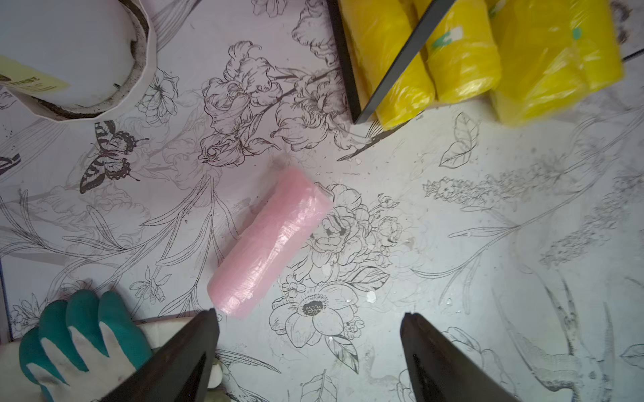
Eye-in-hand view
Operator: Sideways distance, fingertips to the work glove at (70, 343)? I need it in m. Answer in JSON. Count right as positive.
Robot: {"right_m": -0.232}
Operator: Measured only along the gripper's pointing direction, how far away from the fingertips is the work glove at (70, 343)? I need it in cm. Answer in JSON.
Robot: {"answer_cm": 7.1}
